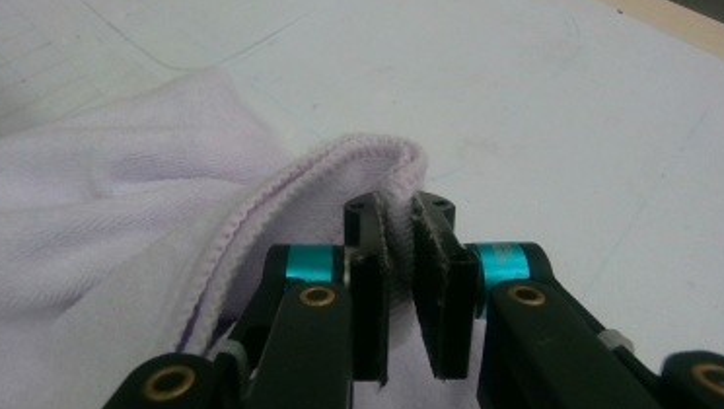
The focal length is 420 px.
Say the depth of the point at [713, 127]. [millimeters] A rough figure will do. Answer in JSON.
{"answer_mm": 216}

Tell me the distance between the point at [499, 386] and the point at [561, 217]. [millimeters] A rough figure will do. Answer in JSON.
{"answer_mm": 134}

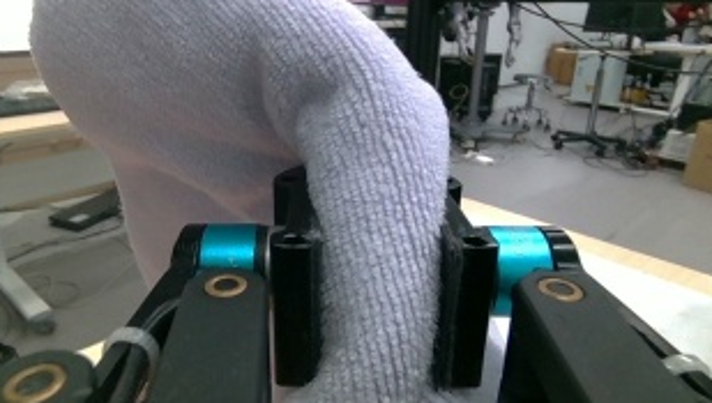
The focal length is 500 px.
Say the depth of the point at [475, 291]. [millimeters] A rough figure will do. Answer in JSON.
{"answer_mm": 80}

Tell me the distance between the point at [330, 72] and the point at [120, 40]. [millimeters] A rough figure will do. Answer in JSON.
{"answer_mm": 46}

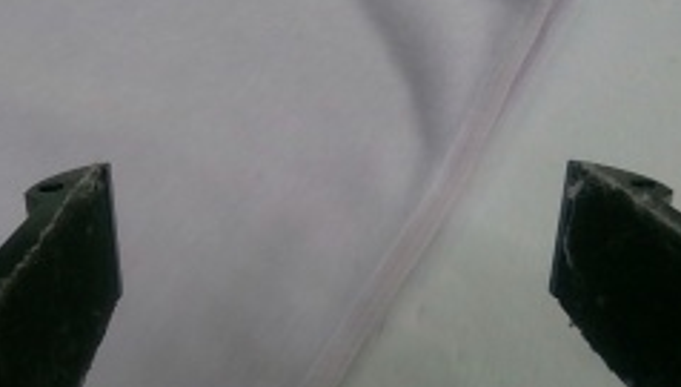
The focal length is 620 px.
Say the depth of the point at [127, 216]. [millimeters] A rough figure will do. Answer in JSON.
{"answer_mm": 163}

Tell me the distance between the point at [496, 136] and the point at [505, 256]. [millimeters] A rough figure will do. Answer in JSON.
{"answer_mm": 38}

